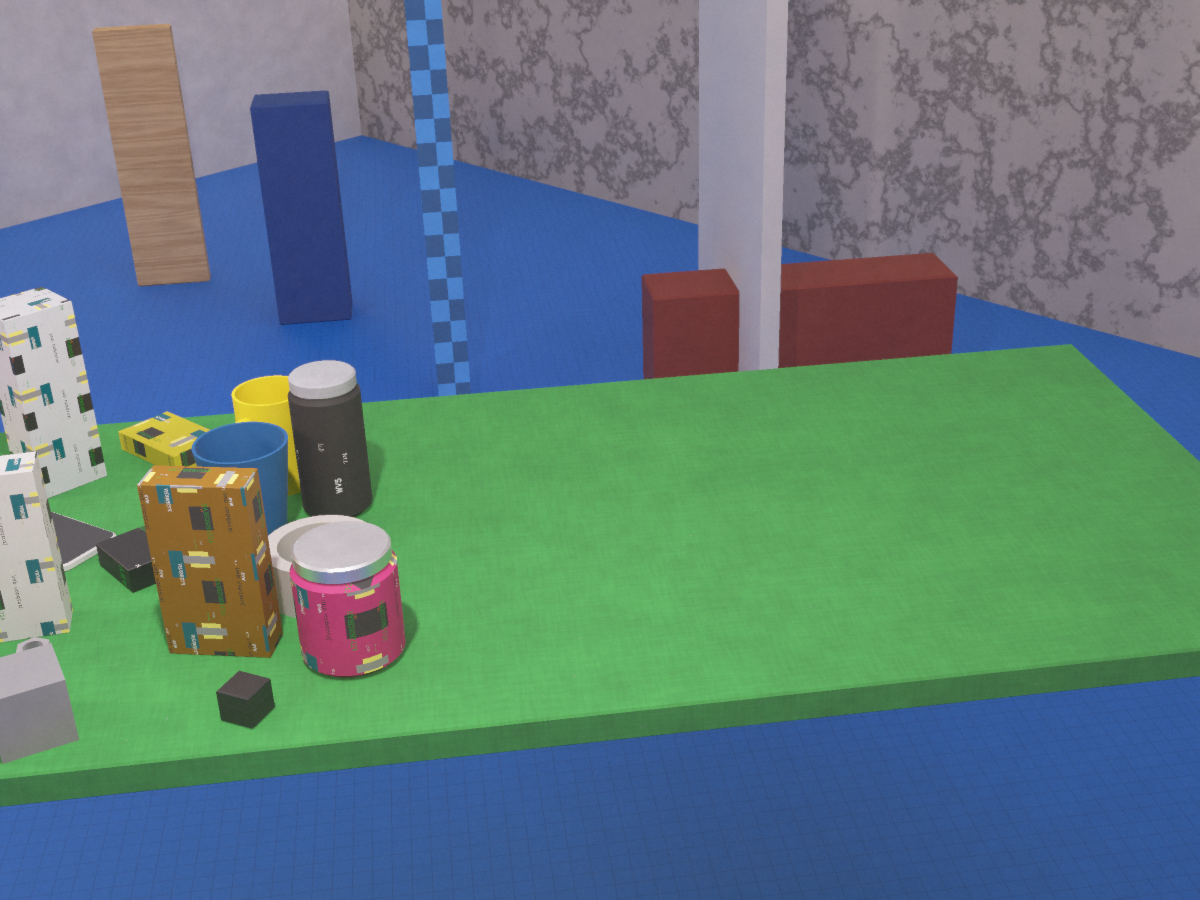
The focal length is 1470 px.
Q1. Which sits further from the lens, the box @ 47,390 or the jar @ 347,599?
A1. box

Q2. Tell me whether the surface at 399,106 is closer to the camera than the surface at 221,522. Write 1 for yes and 0 for no.
A2. 0

Q3. Work out how far the block @ 245,699 is from the camera's viewpoint. Measure in metres.
A3. 1.15

Q4. Estimate how far from the lens the surface at 387,684 is. Measure in metres.
A4. 1.21

Q5. what depth is the surface at 223,625 at
Measure in metres.
A5. 1.24

Q6. Depth reading at the surface at 32,411, in metres?
A6. 1.48

Q7. Which one is more in the foreground, the surface at 386,403 or the surface at 63,519?
A7. surface at 63,519

Q8. I'm wondering how far the block @ 245,699 is from the jar @ 347,599. Measure in metres.
A8. 0.11

